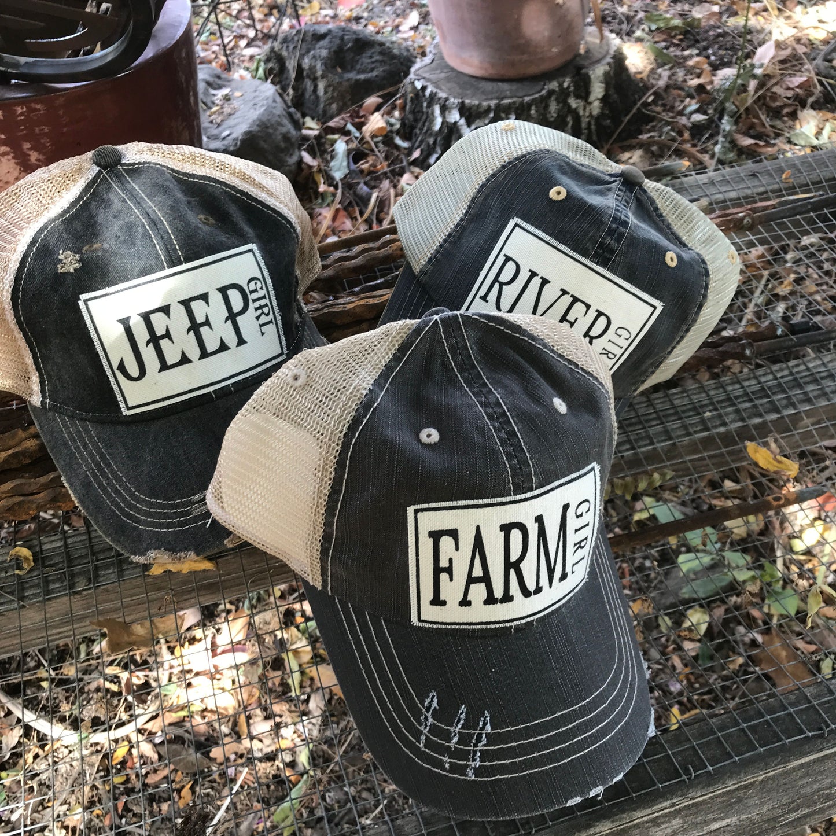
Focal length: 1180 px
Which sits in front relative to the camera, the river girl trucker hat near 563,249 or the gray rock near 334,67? river girl trucker hat
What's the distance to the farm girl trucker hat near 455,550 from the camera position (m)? 0.544
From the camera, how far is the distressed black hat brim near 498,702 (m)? 0.563
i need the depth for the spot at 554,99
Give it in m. 1.007
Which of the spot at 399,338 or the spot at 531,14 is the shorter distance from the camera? spot at 399,338
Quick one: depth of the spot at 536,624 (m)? 0.566
